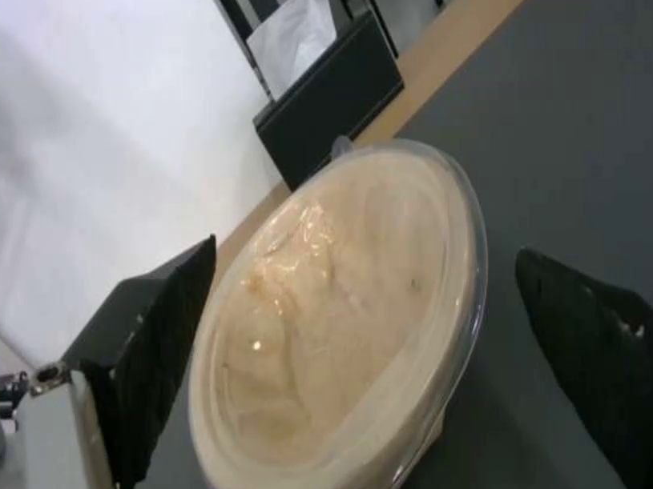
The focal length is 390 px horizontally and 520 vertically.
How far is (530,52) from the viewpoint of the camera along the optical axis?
0.360m

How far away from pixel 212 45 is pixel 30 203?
0.342 metres

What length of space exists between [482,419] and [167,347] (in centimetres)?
13.7

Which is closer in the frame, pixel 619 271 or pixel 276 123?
pixel 619 271

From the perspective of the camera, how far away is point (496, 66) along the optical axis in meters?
0.388

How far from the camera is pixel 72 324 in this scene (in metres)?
0.664

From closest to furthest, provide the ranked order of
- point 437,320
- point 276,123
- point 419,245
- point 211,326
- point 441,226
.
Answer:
point 437,320, point 441,226, point 419,245, point 211,326, point 276,123

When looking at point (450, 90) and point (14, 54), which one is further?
point (14, 54)

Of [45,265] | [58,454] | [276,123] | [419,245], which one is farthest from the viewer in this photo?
[45,265]

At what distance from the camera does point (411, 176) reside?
0.637ft

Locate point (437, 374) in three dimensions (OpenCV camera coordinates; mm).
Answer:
(31, 27, 108)

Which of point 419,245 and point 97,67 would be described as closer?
point 419,245

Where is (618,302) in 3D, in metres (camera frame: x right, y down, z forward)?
(0.066, 0.010, 0.086)

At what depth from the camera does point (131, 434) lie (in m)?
0.080

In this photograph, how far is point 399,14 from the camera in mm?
2723

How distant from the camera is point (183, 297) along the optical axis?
0.104m

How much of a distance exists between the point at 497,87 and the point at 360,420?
1.047ft

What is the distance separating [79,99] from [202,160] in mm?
188

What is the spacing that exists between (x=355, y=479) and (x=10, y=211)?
0.719 metres

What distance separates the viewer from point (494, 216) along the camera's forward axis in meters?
0.249

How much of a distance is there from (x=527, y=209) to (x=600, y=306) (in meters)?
0.161

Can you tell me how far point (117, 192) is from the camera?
0.638 meters

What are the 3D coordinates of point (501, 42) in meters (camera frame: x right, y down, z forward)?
(0.187, -0.162, 0.417)
